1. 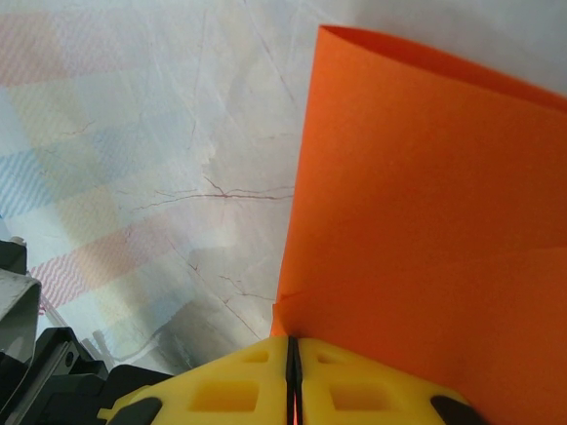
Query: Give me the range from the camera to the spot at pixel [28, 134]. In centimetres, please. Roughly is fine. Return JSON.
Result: {"value_cm": 21}
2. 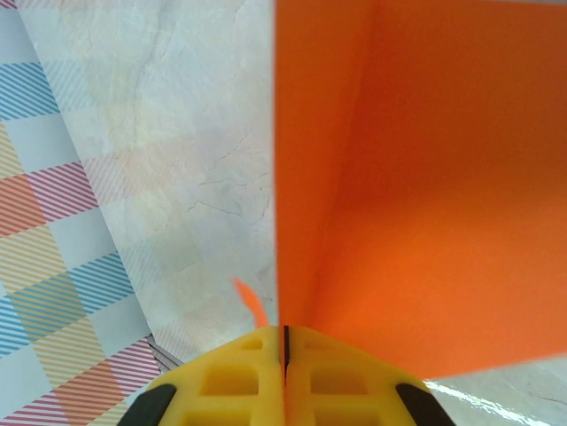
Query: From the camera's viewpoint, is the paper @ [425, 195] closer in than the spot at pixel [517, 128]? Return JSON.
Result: {"value": false}
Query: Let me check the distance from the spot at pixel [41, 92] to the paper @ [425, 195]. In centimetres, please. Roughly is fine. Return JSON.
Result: {"value_cm": 67}
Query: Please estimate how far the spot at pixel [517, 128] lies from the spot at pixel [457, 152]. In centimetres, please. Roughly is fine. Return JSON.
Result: {"value_cm": 2}
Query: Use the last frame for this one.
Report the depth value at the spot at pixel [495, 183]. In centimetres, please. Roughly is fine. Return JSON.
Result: {"value_cm": 11}
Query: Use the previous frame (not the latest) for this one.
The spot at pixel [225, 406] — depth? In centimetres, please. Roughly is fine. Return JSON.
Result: {"value_cm": 7}
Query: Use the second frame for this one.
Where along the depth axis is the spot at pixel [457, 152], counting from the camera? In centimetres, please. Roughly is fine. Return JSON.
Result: {"value_cm": 12}
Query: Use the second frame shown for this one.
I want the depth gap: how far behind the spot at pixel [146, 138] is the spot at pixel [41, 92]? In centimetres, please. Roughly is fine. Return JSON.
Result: {"value_cm": 25}
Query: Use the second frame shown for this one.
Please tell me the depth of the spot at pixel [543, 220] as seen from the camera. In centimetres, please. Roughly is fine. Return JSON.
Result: {"value_cm": 11}
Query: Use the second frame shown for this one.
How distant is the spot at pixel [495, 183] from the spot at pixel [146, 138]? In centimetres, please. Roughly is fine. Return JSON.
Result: {"value_cm": 30}
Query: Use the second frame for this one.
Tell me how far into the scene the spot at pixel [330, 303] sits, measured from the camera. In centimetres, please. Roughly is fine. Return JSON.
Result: {"value_cm": 18}
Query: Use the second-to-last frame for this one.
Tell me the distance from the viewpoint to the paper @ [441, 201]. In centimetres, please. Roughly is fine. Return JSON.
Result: {"value_cm": 5}
